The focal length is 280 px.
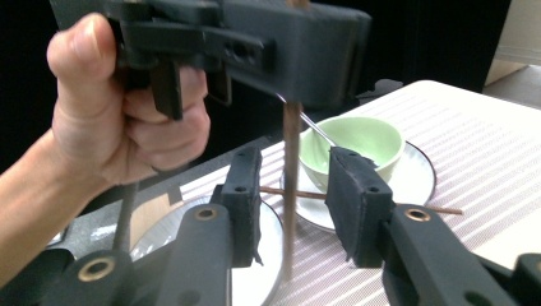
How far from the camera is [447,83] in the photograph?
1.360 metres

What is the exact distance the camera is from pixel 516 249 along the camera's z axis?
252 mm

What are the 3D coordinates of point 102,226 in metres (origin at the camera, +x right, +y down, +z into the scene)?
(-0.878, 0.391, 1.447)

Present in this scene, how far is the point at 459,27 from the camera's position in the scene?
1182 millimetres

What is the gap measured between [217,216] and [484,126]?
46.6cm

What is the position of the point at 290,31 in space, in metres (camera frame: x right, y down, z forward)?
(0.005, -0.031, 0.070)

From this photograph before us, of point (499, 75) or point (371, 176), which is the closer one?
point (371, 176)

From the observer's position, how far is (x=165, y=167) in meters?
0.166

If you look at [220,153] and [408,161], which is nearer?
[408,161]

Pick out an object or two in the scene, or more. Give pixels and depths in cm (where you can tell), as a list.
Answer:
- small plate (424, 175): 31.7 cm
- chopstick (291, 191)
- green bowl (354, 144)

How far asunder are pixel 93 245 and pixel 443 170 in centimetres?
153.3

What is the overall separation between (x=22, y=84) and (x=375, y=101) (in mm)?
1091

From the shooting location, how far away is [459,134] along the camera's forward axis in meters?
0.397

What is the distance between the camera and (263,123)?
57.39 inches

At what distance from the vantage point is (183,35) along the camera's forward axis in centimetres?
8.3

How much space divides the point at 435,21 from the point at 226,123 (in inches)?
42.69

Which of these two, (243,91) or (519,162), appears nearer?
(519,162)

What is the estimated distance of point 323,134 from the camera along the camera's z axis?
361 millimetres
